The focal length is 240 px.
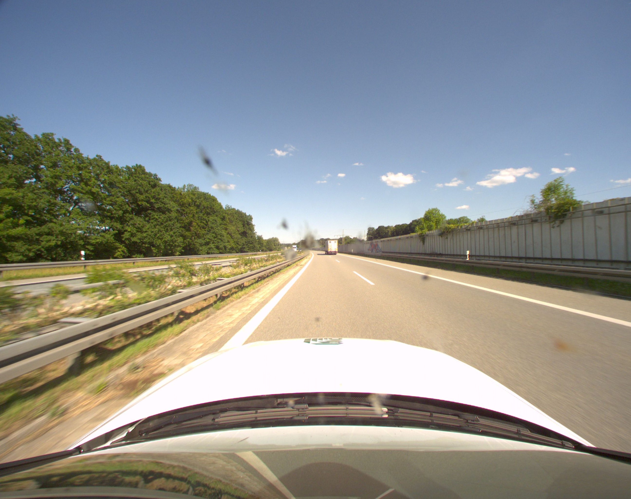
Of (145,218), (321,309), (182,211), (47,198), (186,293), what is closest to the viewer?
(186,293)

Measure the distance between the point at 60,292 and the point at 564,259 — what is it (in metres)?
16.2

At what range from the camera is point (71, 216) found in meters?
35.2

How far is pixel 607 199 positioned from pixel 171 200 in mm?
72278

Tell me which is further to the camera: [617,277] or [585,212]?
[585,212]

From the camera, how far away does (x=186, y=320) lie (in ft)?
15.9

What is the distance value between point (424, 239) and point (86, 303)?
25501mm

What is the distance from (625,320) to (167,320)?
915 cm

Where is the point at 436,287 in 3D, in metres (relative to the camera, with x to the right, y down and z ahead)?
(4.33, 1.45, 8.77)

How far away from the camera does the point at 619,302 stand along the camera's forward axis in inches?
233

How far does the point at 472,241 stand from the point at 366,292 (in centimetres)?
1283

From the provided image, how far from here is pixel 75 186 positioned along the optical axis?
3551 cm

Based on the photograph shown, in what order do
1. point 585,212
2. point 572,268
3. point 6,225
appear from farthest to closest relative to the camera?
1. point 6,225
2. point 585,212
3. point 572,268

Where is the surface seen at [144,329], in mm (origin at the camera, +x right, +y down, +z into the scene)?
(-3081, 1411, 4154)

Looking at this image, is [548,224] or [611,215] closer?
[611,215]

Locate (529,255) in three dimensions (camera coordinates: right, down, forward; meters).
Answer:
(10.88, 0.39, 12.25)

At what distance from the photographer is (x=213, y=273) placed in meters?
6.78

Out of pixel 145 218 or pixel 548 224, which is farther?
pixel 145 218

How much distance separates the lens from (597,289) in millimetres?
7593

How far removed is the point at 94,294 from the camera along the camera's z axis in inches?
141

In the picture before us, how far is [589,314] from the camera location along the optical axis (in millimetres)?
5046

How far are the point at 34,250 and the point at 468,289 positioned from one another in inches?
1810

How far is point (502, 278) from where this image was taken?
36.1ft
